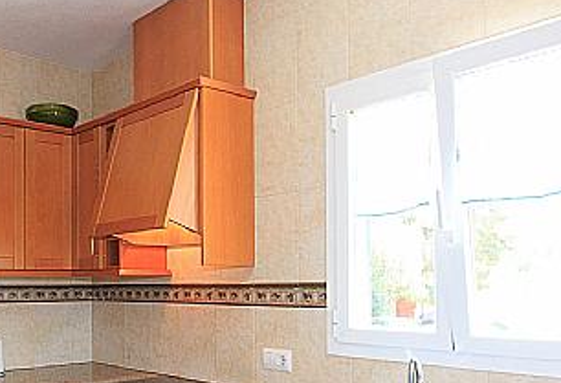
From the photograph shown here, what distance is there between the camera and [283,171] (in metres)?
3.08

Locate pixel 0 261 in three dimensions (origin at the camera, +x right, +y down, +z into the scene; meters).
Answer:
(-1.42, 0.35, 3.38)

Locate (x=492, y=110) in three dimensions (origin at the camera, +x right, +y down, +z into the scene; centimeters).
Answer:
(67, -25, 246)

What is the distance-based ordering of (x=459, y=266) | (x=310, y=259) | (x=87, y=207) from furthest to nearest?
(x=87, y=207) → (x=310, y=259) → (x=459, y=266)

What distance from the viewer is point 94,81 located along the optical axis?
4321 mm

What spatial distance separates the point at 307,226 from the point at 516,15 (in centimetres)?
107

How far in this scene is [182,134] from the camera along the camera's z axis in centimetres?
302

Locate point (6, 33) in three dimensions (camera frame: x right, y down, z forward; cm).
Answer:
(-146, -84, 366)

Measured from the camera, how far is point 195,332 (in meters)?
3.40

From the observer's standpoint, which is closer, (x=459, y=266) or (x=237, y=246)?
(x=459, y=266)

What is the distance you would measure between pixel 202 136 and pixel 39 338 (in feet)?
5.53

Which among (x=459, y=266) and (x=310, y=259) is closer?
(x=459, y=266)

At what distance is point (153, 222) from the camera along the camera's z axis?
9.68 ft

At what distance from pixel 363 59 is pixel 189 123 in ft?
2.47

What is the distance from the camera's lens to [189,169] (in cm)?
300

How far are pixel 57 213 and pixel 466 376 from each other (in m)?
2.27

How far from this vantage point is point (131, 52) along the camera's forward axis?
403 centimetres

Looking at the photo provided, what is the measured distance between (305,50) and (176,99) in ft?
1.93

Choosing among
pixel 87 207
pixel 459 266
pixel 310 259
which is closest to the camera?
pixel 459 266

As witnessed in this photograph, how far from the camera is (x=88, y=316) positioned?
409 centimetres

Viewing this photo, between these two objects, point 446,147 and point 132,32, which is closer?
point 446,147

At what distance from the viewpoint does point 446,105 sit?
254cm

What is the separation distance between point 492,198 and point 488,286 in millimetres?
288
